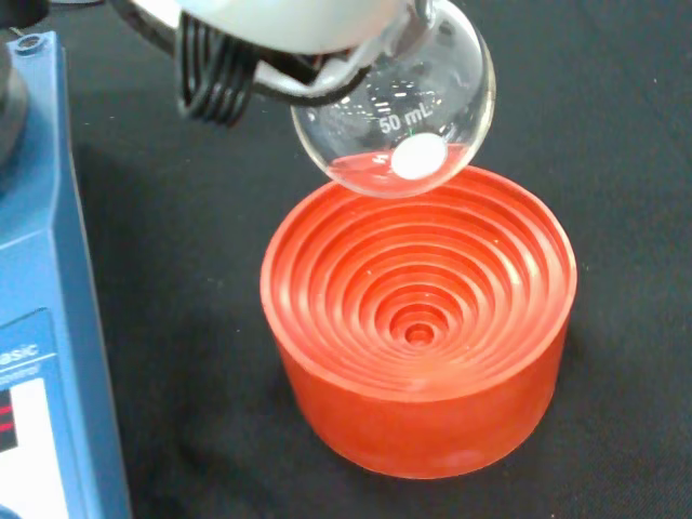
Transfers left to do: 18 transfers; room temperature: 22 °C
**Distance between the red ribbed stand @ 418,324 and the spot at 102,451 please
Answer in millimetres. No need to be exact.**
107

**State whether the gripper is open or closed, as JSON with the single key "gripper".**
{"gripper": "closed"}

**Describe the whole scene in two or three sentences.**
A clear round-bottom flask marked 50 mL hangs above the far edge of a red, round stand with concentric ridges. The stand sits on a dark surface, and part of a blue device with a white panel is visible on the left. A white mechanism with coiled black cable is at the top.

**For the red ribbed stand @ 418,324 and the spot at 102,451, whose distance to the camera is larger?**
red ribbed stand @ 418,324

**Judge whether the spot at 570,493 lies more than 100 mm away from the camera.**
Yep.

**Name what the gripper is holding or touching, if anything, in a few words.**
a clear round-bottom flask

**Find the distance between the spot at 608,329 and the camera. Answer in millimetres. No need to be exact.**
239

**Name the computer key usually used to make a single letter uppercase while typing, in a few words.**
the Shift key

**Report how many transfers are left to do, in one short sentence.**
There are 18 transfers left to do.

